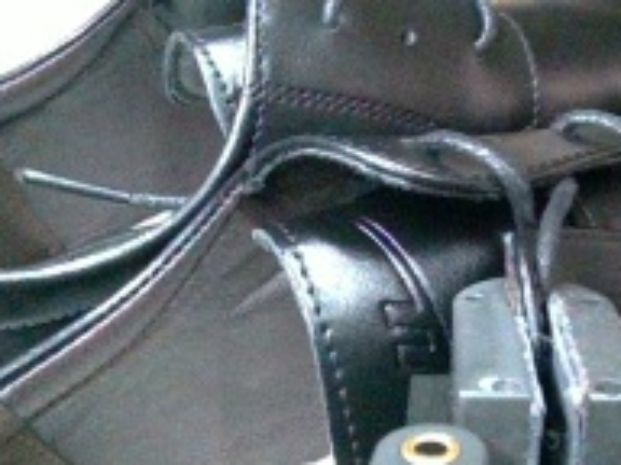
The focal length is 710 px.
In this picture, how far from the camera is pixel (619, 224)?
(A) 11 cm (B) 7 cm
-> A
In this picture, how far from the camera is pixel (92, 150)?
(A) 11 cm (B) 20 cm (C) 36 cm
-> B
In this picture, how far from the camera is pixel (88, 311)?
(A) 20 cm (B) 8 cm (C) 13 cm (D) 5 cm
-> C
In this picture, how far from the camera is pixel (496, 17)?
(A) 23 cm (B) 16 cm
-> B
In this picture, how far from the camera is pixel (24, 8)?
(A) 190 cm (B) 91 cm (C) 43 cm (D) 21 cm
-> C
